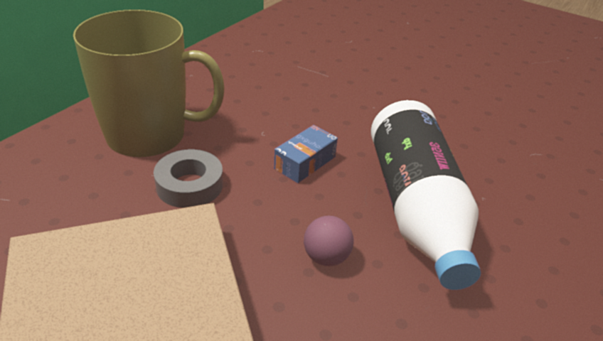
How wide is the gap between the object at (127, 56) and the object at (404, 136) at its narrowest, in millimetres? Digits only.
149

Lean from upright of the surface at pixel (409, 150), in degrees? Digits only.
59

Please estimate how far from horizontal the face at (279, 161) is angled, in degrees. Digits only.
90

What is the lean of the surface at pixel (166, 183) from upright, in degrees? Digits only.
89

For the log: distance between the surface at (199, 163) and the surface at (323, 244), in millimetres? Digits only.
158

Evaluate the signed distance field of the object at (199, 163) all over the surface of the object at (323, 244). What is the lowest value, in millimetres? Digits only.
99

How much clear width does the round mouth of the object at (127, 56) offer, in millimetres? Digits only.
93

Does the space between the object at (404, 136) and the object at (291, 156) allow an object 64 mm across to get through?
no

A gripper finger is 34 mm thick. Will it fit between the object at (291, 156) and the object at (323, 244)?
yes

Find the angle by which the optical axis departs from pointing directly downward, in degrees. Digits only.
51

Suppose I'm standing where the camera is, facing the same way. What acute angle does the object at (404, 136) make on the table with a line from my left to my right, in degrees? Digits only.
86

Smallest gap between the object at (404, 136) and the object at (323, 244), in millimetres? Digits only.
39

